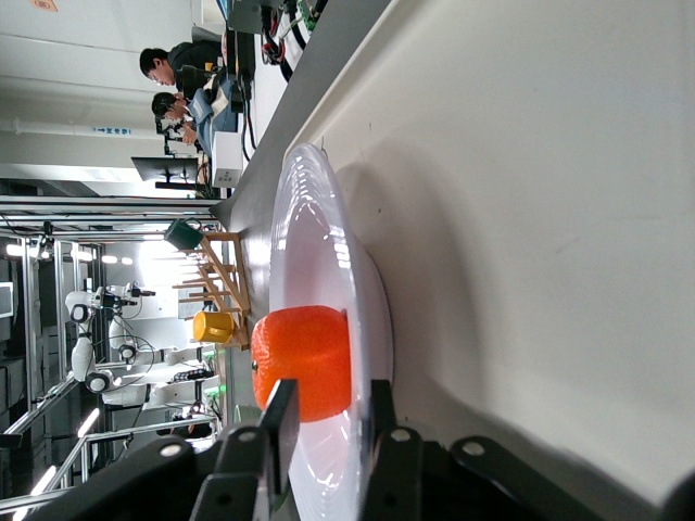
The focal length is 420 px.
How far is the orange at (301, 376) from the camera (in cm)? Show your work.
Physical size ~ 5.9 cm
Edge pixels: (298, 307), (303, 421)
Size in pixels = sqrt((303 - 298)**2 + (421 - 307)**2) = 114 px
Depth = focal length * physical size / size in pixels = 420 * 5.9 / 114 = 21.7 cm
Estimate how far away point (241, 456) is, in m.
0.11
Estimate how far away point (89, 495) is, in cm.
9.4
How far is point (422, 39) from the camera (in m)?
0.17
